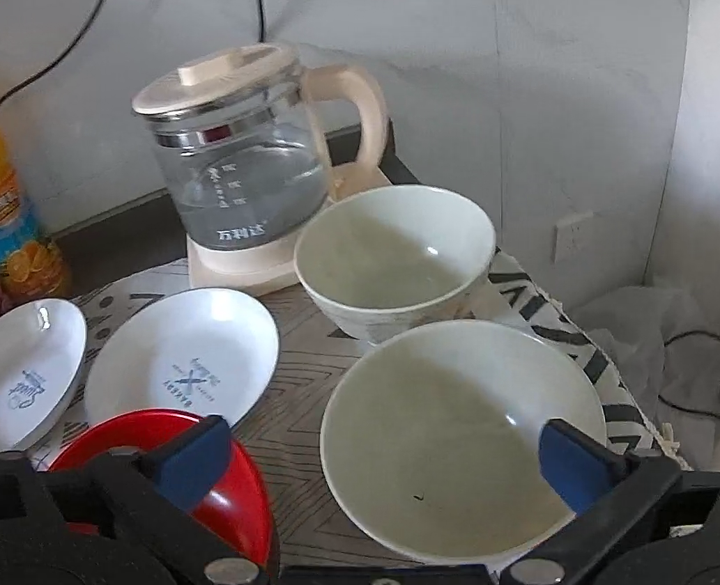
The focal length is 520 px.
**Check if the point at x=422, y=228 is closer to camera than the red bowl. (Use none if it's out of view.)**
No

